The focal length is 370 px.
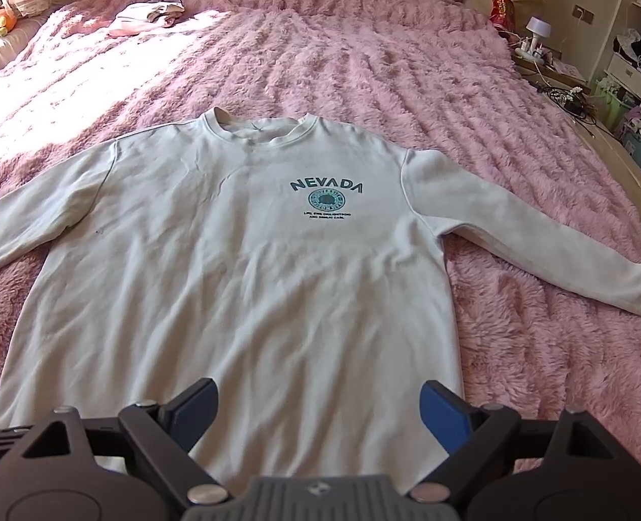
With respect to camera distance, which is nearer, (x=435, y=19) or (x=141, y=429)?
(x=141, y=429)

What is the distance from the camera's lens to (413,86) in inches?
32.53

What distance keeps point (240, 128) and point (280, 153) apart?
10.6 centimetres

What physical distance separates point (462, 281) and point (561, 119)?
2.947 feet

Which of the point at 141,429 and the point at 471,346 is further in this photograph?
the point at 471,346

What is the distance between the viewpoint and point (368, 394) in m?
0.321

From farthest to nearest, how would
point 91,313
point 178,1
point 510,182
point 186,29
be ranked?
point 178,1, point 186,29, point 510,182, point 91,313

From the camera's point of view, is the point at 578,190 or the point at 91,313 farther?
the point at 578,190

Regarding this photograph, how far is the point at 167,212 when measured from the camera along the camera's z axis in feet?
1.425

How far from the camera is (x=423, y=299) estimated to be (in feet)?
1.289

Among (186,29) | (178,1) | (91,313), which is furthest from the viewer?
(178,1)

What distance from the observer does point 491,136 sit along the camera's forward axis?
2.255 ft

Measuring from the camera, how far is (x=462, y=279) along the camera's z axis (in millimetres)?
429

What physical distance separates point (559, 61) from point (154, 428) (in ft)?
6.518

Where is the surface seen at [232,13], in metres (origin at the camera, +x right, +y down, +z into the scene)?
(-0.345, -1.001, 1.258)

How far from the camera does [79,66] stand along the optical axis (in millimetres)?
844

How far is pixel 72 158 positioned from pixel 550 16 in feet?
8.731

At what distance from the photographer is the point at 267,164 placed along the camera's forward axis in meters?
0.535

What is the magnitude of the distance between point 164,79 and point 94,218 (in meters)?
0.508

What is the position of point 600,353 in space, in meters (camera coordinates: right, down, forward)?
(0.350, 0.106, 0.367)

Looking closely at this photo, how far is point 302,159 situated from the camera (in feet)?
1.814

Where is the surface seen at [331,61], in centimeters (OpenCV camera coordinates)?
(2.9, -51.9, 89.1)

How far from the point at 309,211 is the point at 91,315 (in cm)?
28.1
